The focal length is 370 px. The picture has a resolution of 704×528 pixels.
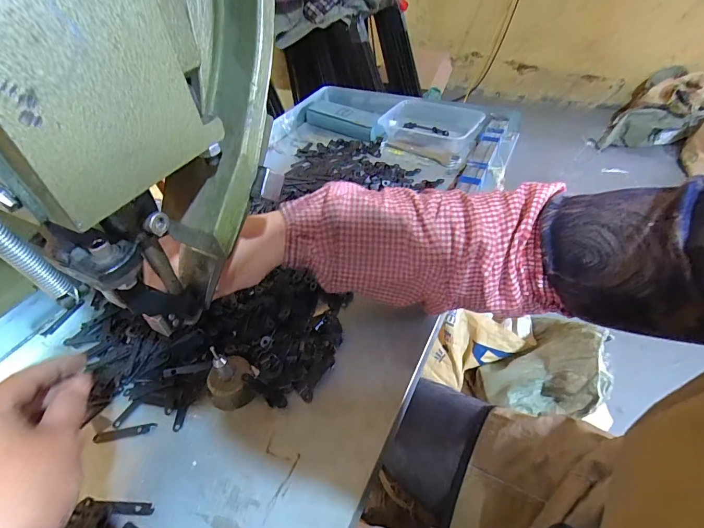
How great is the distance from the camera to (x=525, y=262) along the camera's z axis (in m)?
0.31

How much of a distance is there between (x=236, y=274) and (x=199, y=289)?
50mm

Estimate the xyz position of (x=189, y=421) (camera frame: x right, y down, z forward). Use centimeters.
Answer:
(-14.7, 14.2, 33.8)

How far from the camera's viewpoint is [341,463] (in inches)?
11.77

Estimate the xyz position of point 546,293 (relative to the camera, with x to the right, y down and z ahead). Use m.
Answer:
(0.161, 0.024, 0.309)

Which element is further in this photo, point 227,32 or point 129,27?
point 227,32

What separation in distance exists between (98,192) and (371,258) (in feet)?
0.68

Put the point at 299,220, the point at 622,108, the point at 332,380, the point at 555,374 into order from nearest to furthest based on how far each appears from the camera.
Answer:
the point at 299,220
the point at 332,380
the point at 555,374
the point at 622,108

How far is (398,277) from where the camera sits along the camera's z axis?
1.081 feet

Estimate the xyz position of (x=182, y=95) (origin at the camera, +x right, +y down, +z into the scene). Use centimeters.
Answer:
(-8.3, -8.2, 18.3)

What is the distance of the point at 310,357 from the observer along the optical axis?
1.202 feet

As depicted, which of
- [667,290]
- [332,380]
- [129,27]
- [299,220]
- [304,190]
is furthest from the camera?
[304,190]

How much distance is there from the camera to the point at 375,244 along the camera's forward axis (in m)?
0.32

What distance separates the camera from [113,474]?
1.019ft

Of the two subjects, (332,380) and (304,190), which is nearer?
(332,380)

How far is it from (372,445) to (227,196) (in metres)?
0.23

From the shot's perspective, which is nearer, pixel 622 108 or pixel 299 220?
pixel 299 220

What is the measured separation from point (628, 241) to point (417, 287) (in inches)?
6.09

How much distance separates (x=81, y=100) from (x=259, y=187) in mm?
108

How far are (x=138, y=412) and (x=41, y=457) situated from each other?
0.15 metres

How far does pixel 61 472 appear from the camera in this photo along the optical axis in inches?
7.97

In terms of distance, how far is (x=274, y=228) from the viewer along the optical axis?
0.32m

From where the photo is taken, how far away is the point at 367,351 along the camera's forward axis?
36.7 cm
